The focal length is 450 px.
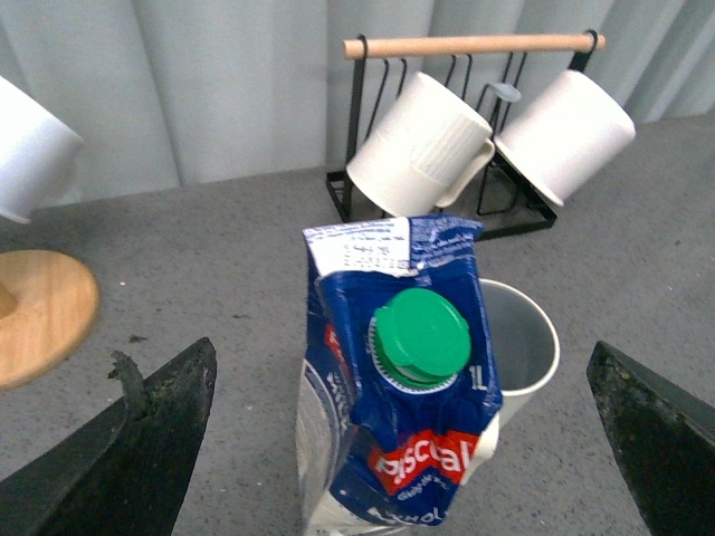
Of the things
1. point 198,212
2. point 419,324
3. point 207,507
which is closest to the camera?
point 419,324

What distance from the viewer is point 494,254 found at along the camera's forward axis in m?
0.455

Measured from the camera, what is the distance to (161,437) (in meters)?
0.077

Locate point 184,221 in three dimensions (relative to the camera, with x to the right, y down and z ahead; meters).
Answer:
(-0.169, -0.052, 0.438)

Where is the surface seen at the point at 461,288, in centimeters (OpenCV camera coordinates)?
(3.5, 0.5, 14.6)

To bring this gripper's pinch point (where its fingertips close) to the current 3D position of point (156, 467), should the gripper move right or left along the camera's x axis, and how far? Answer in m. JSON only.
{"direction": "left", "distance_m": 0.045}

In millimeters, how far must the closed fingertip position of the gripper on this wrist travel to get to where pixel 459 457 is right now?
53

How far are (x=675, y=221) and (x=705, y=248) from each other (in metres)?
0.047

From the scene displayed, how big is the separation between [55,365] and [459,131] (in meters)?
0.344

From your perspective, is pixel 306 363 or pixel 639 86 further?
pixel 639 86

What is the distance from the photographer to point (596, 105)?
0.360 metres

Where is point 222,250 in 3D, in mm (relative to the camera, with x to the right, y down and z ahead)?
(-125, -22, 417)

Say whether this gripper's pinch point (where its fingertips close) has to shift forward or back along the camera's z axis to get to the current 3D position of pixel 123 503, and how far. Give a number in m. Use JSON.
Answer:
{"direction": "back", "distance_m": 0.034}

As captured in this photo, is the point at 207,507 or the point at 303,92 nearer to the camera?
the point at 207,507

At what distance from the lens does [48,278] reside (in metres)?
0.358

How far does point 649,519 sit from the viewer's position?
0.272 feet

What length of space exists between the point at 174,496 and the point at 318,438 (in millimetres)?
147

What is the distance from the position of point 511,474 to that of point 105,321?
324 millimetres

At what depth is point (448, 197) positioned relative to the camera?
15.98 inches

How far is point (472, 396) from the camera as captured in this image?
0.131 meters

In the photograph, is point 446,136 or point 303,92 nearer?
point 446,136

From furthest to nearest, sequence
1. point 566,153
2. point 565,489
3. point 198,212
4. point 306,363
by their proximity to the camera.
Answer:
point 198,212
point 566,153
point 565,489
point 306,363

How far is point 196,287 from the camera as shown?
38.5cm

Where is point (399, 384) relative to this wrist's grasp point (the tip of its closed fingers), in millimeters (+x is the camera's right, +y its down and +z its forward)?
(2, 13, 27)

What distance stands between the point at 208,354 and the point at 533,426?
0.984ft

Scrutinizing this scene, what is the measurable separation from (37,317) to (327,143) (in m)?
0.340

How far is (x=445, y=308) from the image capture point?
0.136 m
